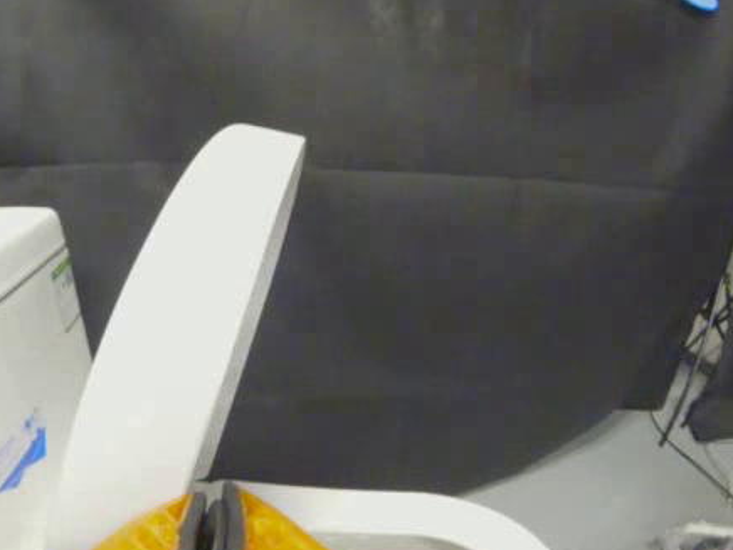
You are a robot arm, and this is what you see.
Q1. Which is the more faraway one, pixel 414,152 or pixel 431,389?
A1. Between pixel 431,389 and pixel 414,152, the one that lies farther from the camera is pixel 431,389.

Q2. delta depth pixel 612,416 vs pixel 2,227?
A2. Seen from the camera, pixel 612,416 lies further off than pixel 2,227 by about 0.960 metres.

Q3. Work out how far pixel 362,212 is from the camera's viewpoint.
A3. The distance from the camera to pixel 362,212 is 0.684 metres.

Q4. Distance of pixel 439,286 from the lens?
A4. The picture puts pixel 439,286 at a depth of 0.759 metres.

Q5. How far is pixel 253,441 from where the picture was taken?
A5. The camera sees pixel 253,441 at a depth of 0.769 metres.

